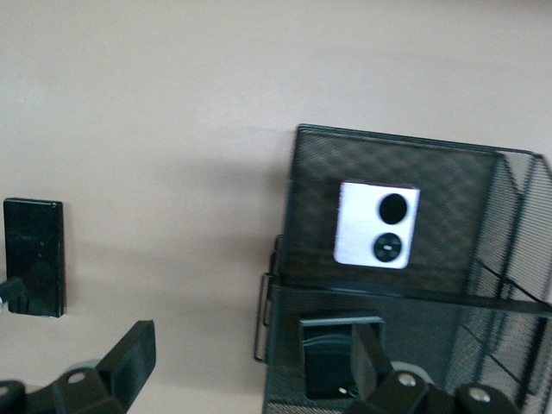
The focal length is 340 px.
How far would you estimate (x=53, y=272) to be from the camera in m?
0.44

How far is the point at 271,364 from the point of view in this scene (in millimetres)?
306

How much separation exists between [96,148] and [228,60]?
0.643 feet

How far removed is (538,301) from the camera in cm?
30.3

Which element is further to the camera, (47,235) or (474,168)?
(47,235)

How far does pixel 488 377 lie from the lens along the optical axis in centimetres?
36.0

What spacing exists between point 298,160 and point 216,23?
184 mm

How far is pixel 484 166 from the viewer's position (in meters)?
0.40

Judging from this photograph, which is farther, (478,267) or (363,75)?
(478,267)

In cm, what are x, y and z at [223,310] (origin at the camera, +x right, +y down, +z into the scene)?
(-7.3, 13.6, 44.6)

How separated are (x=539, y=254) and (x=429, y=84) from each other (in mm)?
215

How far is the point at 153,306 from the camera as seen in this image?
448 millimetres

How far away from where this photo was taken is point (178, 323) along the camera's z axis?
0.45 meters

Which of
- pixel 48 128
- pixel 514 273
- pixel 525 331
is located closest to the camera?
pixel 525 331

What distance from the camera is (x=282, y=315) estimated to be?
0.31 metres

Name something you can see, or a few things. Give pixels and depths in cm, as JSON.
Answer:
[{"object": "lilac phone", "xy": [377, 225], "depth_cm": 33.4}, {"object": "small black phone", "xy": [332, 362], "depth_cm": 30.2}]

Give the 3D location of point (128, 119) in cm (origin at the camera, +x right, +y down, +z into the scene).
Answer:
(-18.2, -10.8, 40.4)

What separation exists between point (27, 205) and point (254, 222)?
11.48 inches
